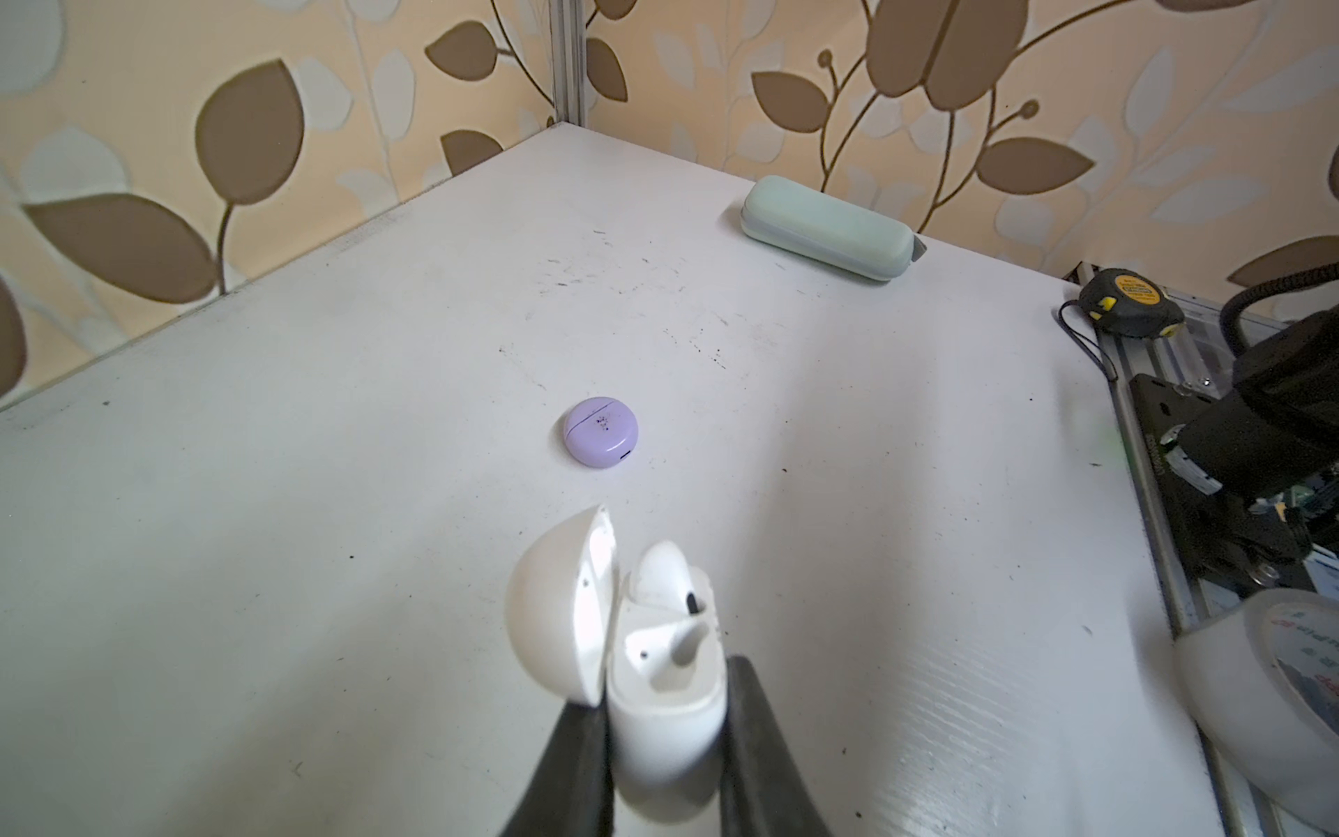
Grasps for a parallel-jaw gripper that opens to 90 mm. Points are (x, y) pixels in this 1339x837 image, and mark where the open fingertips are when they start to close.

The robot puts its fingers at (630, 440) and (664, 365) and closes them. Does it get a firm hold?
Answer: No

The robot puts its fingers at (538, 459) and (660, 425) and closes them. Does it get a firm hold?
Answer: Yes

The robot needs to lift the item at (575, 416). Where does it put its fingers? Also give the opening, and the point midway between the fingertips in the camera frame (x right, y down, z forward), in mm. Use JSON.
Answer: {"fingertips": [[550, 440], [653, 437]], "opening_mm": 70, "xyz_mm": [-46, 14, 321]}

